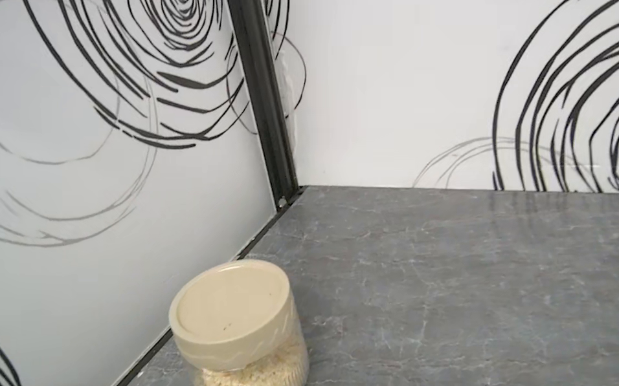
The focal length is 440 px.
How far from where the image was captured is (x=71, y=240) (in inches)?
14.21

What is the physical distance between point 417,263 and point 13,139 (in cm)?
34.4

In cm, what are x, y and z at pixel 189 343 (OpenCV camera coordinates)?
(-7.0, 8.2, 24.2)

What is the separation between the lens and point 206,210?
20.04 inches

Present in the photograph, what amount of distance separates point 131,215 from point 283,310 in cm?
22.9

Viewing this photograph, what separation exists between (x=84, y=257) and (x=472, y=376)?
32.3cm

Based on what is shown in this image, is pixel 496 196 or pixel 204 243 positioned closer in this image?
pixel 496 196

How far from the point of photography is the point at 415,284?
368 mm

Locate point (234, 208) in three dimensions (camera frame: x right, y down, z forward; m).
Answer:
(-0.098, 0.021, 0.554)

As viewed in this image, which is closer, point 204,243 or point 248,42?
point 204,243

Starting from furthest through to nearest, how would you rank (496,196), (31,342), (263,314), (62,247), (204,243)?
(204,243), (496,196), (62,247), (31,342), (263,314)

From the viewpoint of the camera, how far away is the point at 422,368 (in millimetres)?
290

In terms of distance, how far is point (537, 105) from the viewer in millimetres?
487

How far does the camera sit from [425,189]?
0.51m

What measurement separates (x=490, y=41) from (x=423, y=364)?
341 mm

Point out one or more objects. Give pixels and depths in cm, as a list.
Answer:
- beige lid (240, 339): 23.9 cm

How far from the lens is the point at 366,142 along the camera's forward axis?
586mm

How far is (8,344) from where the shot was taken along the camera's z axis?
31.3 centimetres
